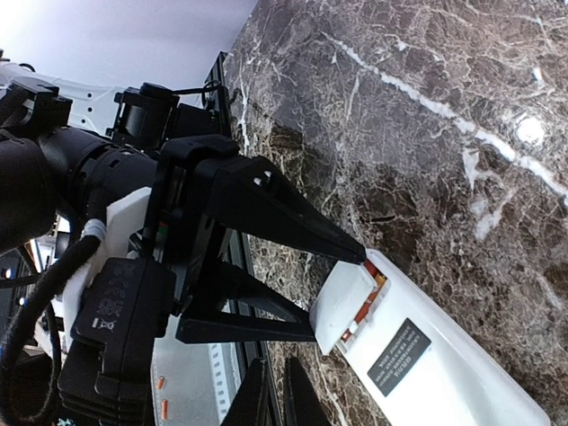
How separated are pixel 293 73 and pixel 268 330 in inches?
9.40

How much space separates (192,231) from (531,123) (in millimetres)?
156

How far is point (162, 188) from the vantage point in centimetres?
12.5

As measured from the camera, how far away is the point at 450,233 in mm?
131

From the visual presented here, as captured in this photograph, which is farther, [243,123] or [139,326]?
[243,123]

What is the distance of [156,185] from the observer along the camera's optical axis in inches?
4.90

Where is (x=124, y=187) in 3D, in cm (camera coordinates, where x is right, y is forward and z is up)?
(-7.9, 13.9, 1.3)

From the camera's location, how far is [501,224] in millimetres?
110

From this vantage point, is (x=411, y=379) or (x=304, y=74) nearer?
(x=411, y=379)

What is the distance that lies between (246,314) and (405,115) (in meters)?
0.204

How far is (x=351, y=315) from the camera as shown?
140 mm

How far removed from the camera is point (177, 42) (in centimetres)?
50.3

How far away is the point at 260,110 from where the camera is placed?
0.333 metres

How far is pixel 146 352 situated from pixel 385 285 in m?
0.111

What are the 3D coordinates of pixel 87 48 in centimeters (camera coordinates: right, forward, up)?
(-38.0, 45.6, 32.1)

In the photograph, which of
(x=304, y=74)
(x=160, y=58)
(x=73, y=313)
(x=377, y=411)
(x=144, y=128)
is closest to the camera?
(x=73, y=313)

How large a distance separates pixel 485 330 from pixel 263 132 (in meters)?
0.270

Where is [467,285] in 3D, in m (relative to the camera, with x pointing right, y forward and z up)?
(0.082, 0.118, -0.032)

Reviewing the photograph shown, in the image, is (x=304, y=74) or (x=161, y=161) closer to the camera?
(x=161, y=161)

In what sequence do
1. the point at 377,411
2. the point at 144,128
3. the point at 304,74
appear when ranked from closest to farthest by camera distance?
1. the point at 377,411
2. the point at 304,74
3. the point at 144,128

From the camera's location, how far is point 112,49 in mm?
477

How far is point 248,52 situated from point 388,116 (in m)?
0.310

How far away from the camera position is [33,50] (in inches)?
16.09
